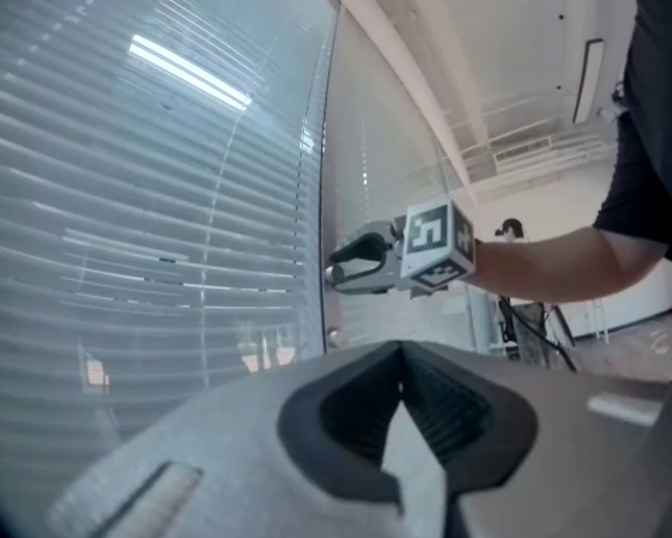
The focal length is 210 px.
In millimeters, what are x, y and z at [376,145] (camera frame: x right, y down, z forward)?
(111, -371, 566)

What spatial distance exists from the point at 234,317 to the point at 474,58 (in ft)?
8.651

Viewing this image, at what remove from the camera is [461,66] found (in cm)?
127.1

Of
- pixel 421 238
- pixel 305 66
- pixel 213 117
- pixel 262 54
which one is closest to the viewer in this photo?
pixel 421 238

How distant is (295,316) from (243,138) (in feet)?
0.888

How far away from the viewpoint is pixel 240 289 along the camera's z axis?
267mm

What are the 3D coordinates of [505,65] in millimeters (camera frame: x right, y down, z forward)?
(1598, -2052, 1105)

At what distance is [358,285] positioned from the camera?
0.283 metres

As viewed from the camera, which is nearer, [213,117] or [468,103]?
[213,117]

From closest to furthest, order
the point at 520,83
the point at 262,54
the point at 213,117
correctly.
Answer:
the point at 213,117 → the point at 262,54 → the point at 520,83

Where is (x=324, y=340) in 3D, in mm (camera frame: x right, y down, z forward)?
(-19, 109, 331)

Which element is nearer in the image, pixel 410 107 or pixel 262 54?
pixel 262 54

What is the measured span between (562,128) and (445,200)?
3851mm

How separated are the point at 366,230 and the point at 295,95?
1.070 ft

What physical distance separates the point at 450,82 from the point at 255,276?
2565mm

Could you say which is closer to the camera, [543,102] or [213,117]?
[213,117]

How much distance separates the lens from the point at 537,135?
5.934 feet

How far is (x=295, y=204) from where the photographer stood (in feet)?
1.114

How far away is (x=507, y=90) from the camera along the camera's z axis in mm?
1364

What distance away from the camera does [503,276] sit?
0.745ft

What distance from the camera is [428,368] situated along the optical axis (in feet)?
0.257

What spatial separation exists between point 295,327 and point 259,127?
31.2cm

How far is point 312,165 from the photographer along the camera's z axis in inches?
14.66
